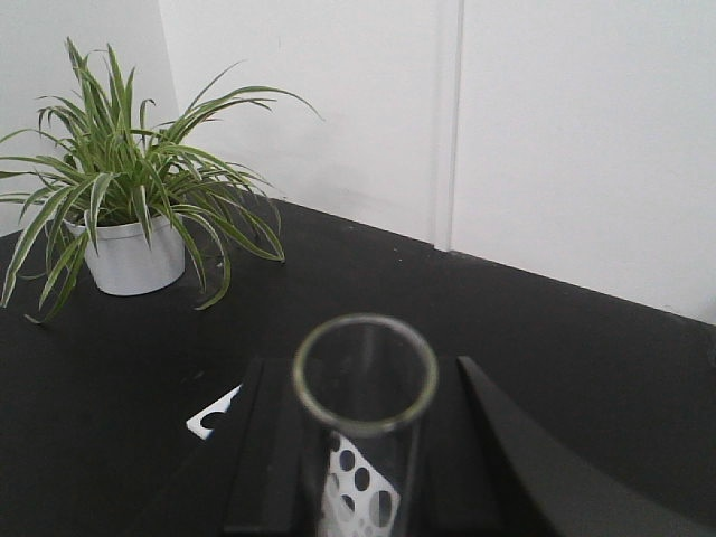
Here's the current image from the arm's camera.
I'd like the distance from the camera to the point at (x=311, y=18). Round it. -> approx. 99 centimetres
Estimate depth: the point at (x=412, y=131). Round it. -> approx. 95 centimetres
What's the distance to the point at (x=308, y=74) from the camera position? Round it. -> approx. 104 centimetres
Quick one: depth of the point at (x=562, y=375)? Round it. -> approx. 69 centimetres
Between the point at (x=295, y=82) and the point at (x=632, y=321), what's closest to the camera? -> the point at (x=632, y=321)
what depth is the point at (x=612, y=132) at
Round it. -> approx. 75 centimetres
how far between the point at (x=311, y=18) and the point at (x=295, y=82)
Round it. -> approx. 12 centimetres
